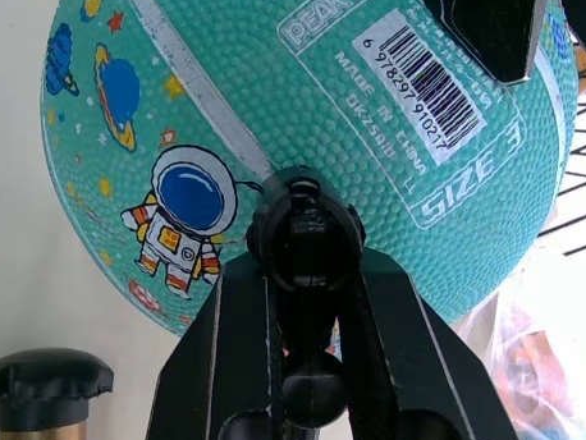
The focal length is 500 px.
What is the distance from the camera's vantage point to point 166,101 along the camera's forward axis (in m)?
0.100

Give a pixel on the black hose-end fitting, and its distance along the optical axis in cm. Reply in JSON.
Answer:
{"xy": [303, 241], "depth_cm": 8.1}

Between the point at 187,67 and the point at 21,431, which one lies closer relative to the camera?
the point at 187,67

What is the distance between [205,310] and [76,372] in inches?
4.74

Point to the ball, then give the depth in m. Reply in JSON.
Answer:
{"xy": [265, 91], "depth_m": 0.095}

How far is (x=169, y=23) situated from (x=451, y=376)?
81mm

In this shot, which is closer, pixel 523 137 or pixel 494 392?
pixel 494 392

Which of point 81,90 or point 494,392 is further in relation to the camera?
point 81,90

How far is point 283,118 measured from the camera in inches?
3.74

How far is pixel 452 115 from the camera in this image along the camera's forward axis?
3.92 inches

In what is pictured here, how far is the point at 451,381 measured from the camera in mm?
64

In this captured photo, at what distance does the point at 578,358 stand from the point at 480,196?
48.0 cm

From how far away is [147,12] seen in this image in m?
0.101

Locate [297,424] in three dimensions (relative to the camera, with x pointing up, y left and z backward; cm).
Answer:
(-3.5, -0.1, -8.7)

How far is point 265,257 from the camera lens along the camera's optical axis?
82 millimetres

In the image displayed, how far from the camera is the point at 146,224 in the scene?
0.370ft

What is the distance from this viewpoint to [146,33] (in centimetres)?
10.1

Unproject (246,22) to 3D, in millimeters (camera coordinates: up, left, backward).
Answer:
(38, 9, -96)
